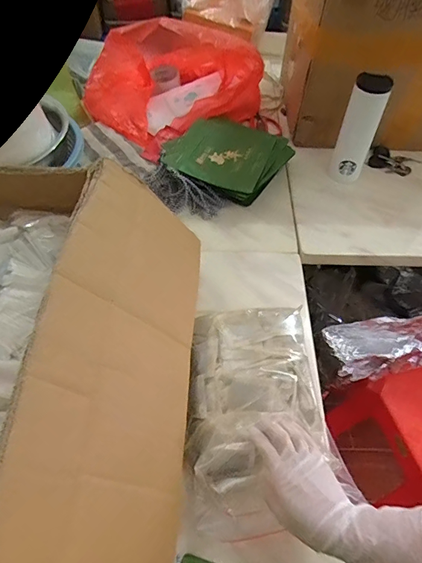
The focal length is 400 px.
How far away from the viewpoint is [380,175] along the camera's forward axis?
912 millimetres

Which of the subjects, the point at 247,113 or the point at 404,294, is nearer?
the point at 247,113

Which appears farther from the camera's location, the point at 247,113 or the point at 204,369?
the point at 247,113

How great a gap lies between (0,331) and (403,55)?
88.9 cm

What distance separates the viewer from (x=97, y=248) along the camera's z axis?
0.49 m

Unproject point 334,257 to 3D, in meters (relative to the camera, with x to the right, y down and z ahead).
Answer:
(0.238, -0.047, 0.770)

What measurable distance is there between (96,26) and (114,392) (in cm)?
251.1

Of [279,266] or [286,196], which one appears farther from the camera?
[286,196]

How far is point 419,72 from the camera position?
83.0 centimetres

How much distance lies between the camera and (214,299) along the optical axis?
0.70 meters

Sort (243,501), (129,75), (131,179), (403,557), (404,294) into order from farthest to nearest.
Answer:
(404,294) > (129,75) > (131,179) > (243,501) > (403,557)

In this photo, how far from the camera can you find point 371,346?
37.78 inches

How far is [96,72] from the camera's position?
98.0 cm

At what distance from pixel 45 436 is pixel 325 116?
2.654ft

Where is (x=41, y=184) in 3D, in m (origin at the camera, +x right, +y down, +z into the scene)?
(-0.297, -0.170, 0.700)

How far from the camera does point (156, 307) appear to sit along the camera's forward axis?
54.4 centimetres

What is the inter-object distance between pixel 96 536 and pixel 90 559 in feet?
0.06

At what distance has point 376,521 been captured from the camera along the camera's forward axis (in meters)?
0.39

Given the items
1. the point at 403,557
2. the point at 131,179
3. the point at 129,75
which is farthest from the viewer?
the point at 129,75

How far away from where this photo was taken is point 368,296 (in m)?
1.15

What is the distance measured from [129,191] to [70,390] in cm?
28.4

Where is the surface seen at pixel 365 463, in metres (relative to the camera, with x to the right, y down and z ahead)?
(0.476, 0.564, 1.235)

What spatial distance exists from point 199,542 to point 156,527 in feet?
0.30
